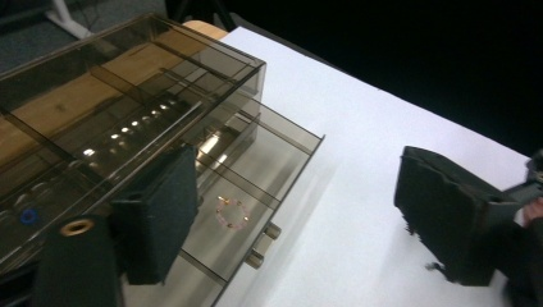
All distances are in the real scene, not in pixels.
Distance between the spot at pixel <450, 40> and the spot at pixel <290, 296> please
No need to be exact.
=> 64 cm
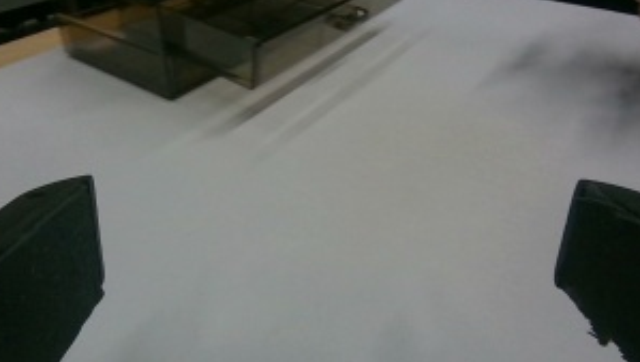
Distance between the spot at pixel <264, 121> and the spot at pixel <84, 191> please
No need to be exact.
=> 25 cm
